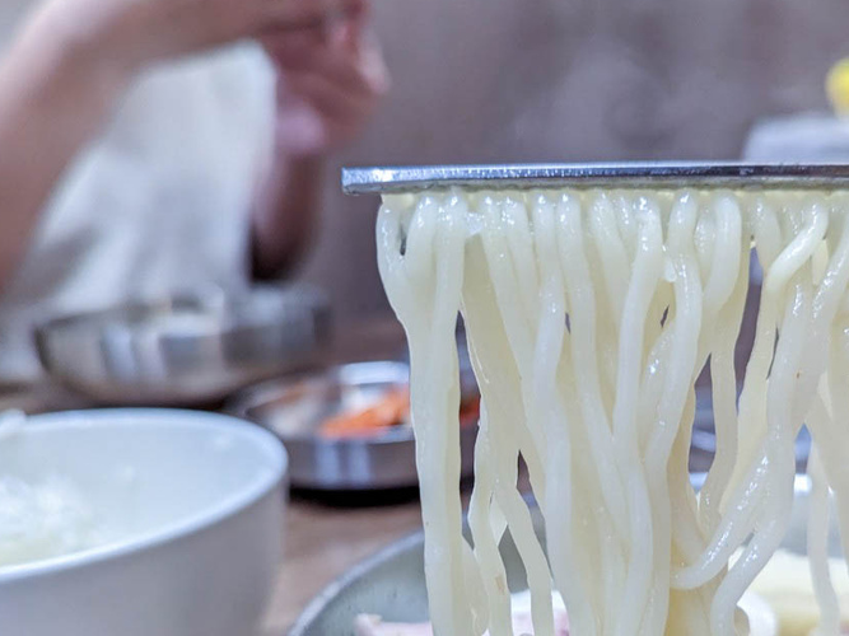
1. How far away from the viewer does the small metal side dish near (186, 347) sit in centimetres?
52.0
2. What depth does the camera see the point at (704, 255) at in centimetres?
26.4
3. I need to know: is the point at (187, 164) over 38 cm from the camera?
yes
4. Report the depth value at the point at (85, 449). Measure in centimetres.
36.9
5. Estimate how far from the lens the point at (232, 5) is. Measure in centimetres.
49.8
